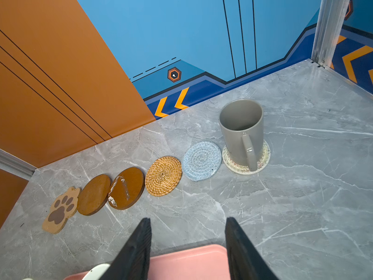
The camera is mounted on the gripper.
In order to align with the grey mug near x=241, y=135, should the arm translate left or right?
right
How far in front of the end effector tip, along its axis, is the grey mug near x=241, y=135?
7 inches
